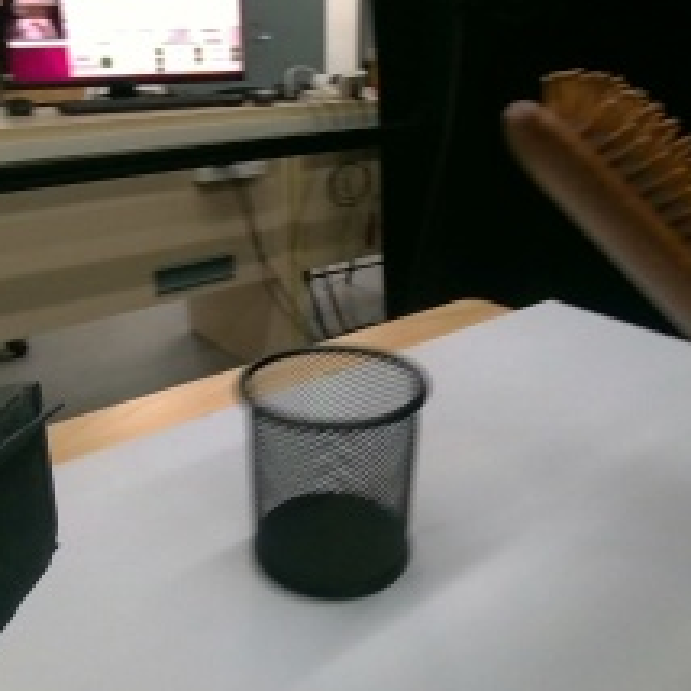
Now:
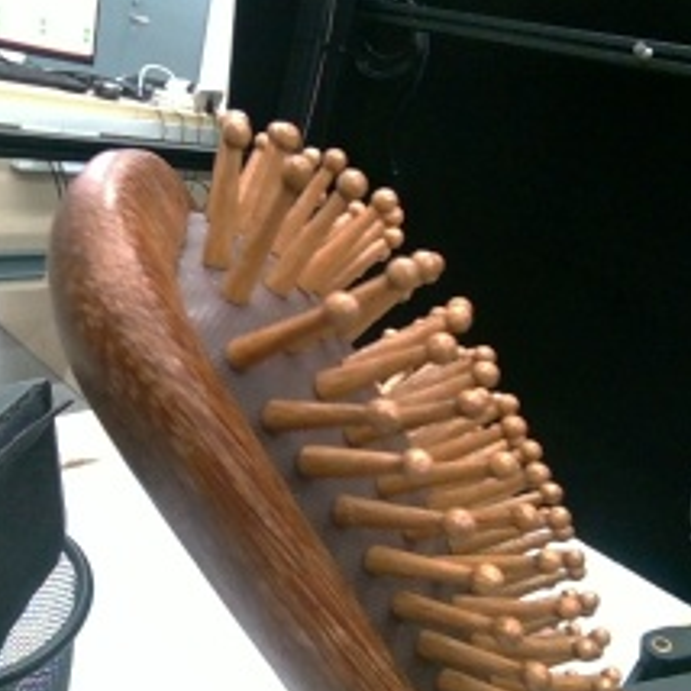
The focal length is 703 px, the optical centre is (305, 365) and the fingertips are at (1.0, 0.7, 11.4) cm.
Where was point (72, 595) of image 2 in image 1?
[414, 387]
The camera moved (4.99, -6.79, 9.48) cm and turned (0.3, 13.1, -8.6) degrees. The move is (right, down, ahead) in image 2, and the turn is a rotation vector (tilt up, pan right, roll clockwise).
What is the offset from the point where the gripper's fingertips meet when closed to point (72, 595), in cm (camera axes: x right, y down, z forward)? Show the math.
Same point in image 1: (414, 387)
Lens distortion: small
Without the rotation = (414, 387) rotated by (-0.3, -13.1, 8.6) degrees = (248, 394)
Disparity in y = 394 − 595 = -201 px
Pixels from centre = 394 − 365 = 29 px
Depth = (focal length × move down − pixels from centre × move ahead) ÷ disparity = (703 × (-6.79) − 29 × 9.48) ÷ (-201) = (-4773.37 − 274.92) ÷ (-201) = -5048.29 ÷ (-201) = 25.1 cm
Right of the camera = (x − centre x) × depth ÷ focal length = (72 − 305) × 25.1 ÷ 703 = -8.3 cm
Down from the camera = (y − centre y) × depth ÷ focal length = (595 − 365) × 25.1 ÷ 703 = 8.2 cm
Offset = (right, down, depth) − fingertips = (-8.3, 8.2, 25.1) − (1.0, 0.7, 11.4) = (-9.3, 7.5, 13.7) cm
Between the fingers? no
